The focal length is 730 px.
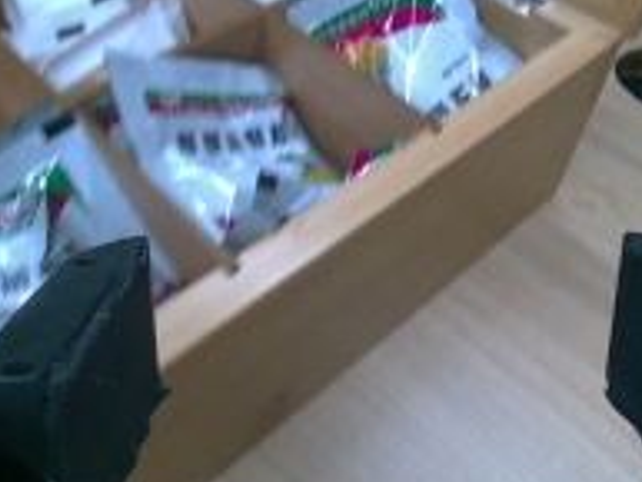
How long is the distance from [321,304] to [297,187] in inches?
1.26

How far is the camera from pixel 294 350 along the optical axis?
19.1 cm

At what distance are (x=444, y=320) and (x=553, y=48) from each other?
0.094m

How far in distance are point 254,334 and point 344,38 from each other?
4.45 inches

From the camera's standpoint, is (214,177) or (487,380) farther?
(487,380)

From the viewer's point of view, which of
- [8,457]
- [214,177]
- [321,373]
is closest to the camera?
[8,457]

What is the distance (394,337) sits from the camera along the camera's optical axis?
23.9 cm

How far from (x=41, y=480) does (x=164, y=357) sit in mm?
82

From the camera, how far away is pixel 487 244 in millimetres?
258

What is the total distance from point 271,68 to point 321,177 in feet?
0.153

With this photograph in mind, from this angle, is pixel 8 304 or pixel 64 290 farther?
pixel 8 304

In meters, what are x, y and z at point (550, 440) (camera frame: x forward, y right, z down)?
(0.219, 0.069, 0.060)

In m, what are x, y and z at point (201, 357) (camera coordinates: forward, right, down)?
(0.156, -0.026, 0.025)

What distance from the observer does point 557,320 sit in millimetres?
246

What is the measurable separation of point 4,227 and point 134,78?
0.165ft

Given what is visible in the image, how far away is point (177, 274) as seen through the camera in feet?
0.588

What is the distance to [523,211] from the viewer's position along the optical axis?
0.864 ft

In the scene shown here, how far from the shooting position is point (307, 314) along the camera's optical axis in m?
0.182

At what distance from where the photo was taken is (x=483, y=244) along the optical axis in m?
0.256

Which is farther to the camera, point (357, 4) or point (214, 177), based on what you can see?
point (357, 4)

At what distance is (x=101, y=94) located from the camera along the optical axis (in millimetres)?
192

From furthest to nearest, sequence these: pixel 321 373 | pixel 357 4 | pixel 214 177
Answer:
pixel 357 4 → pixel 321 373 → pixel 214 177

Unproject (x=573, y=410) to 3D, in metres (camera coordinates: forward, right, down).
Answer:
(0.226, 0.079, 0.053)
